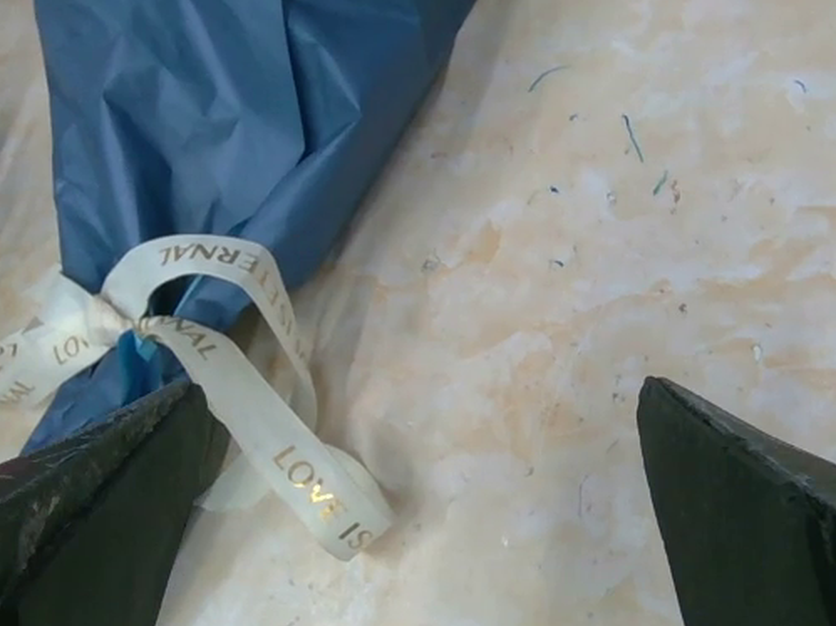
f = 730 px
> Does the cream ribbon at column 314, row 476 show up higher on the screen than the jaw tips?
no
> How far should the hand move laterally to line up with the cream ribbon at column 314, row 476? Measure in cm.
left by 4.3 centimetres
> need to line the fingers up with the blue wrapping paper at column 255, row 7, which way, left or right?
left
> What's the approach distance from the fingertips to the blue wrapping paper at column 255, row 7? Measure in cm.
roughly 17.6 centimetres
